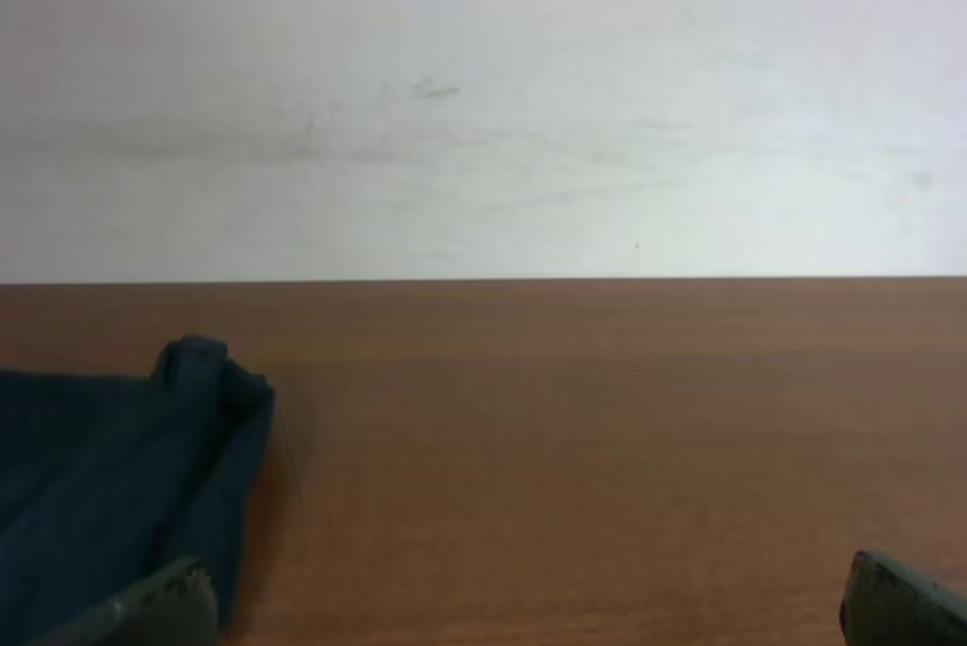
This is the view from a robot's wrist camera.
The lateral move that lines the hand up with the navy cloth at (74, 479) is twenty-one centimetres left.
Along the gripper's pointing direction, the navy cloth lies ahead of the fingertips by sixteen centimetres.
